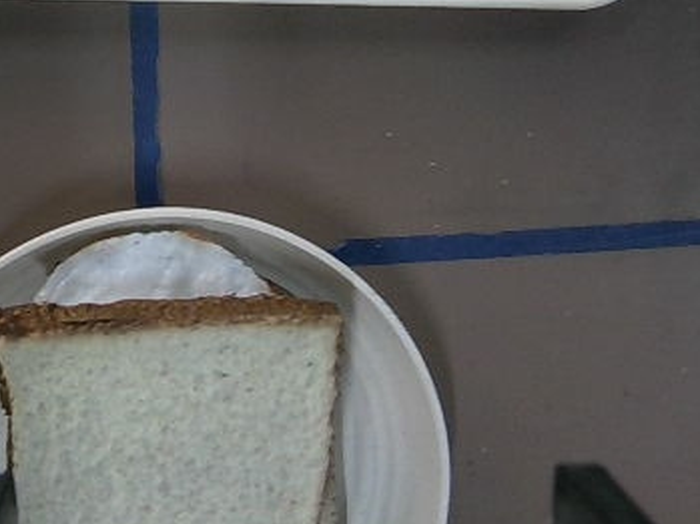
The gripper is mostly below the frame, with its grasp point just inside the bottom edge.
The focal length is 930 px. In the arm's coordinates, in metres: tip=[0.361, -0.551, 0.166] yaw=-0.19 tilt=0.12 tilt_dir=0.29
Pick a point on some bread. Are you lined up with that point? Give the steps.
Bread: at (173, 418)
Spot straight below the gripper: (209, 333)
Offset right in the image ≈ -0.012 m
Offset up in the image ≈ -0.028 m
Image right, in the arm's axes = (cos(yaw), sin(yaw)) = (cos(-0.19), sin(-0.19)) = (0.982, -0.189)
Image up, in the arm's axes = (-sin(yaw), cos(yaw)) = (0.189, 0.982)
Move = offset right · image right + offset up · image up = -0.012 · (0.982, -0.189) + (-0.028) · (0.189, 0.982) = (-0.017, -0.025) m
Target = tip + move = (0.361, -0.551) + (-0.017, -0.025) = (0.344, -0.576) m
Distance to move = √((-0.017)² + (-0.025)²) = 0.030 m
Lined up (within 0.02 m)? 0.030 ≥ 0.02, so no
